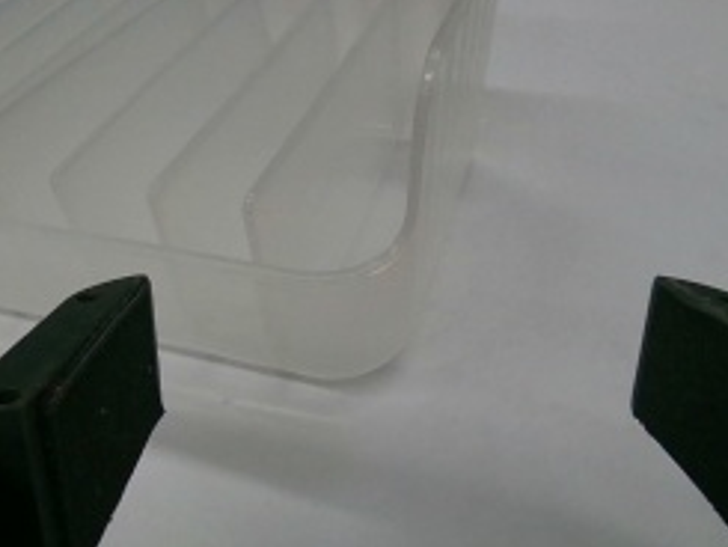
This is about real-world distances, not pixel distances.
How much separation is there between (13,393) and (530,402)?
139 millimetres

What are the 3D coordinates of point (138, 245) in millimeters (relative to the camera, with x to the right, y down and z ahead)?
(-54, -7, 152)

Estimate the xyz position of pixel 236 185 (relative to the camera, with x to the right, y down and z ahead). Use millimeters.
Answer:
(-36, -25, 183)

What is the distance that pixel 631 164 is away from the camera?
0.804ft

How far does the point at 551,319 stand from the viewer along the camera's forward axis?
196 millimetres

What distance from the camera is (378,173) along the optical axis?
239mm

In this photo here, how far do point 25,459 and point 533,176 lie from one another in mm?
213

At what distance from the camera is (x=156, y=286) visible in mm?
164

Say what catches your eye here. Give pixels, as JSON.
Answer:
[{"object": "tub", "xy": [156, 156]}]

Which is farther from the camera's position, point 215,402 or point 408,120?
point 408,120

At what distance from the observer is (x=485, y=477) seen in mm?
162

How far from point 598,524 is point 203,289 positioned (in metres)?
0.110

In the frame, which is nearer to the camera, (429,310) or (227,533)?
(227,533)

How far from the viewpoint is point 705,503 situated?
0.154 metres

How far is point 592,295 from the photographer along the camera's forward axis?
20.1cm

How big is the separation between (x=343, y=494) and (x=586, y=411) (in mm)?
68

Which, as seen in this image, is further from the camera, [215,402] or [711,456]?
[215,402]

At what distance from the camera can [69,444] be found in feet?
0.227
